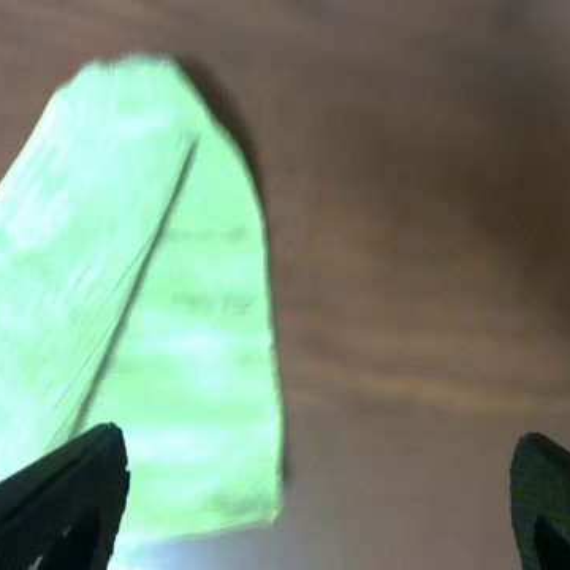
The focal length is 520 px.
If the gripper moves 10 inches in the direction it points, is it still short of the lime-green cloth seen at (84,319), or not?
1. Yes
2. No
2
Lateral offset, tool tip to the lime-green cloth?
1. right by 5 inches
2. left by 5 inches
2
